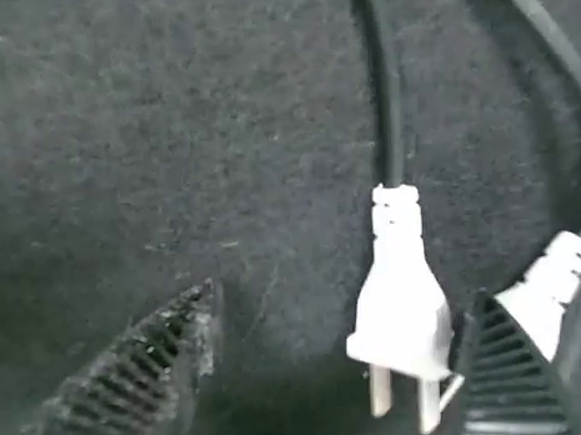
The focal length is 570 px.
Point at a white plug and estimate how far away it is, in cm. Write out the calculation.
Pixel: (404, 333)
Endpoints: (359, 299), (449, 315)
Span in pixels = √((449 − 359)² + (315 − 299)²) = 91 px
Actual span ≈ 2.2 cm
Depth = focal length × actual span / span in pixels = 570 × 2.2 / 91 = 13.8 cm
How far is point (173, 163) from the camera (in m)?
0.127
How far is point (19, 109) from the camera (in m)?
0.120
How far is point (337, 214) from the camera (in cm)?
13.4
